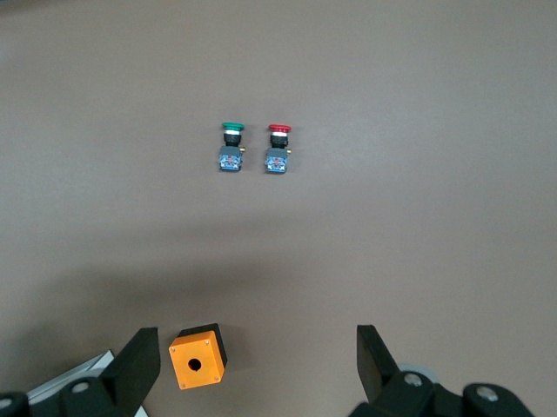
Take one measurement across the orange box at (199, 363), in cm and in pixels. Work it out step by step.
True span ~ 9.7 cm
Edges: (192, 329), (204, 386)
Span in pixels = sqrt((204 - 192)**2 + (386 - 329)**2) = 58 px
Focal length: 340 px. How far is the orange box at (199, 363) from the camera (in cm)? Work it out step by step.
Depth = focal length * true span / span in pixels = 340 * 9.7 / 58 = 56.9 cm
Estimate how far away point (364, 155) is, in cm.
57.5
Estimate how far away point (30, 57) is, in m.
0.578
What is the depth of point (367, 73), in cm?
55.8
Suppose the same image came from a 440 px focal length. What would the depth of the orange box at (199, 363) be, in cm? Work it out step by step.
Depth = focal length * true span / span in pixels = 440 * 9.7 / 58 = 73.6 cm
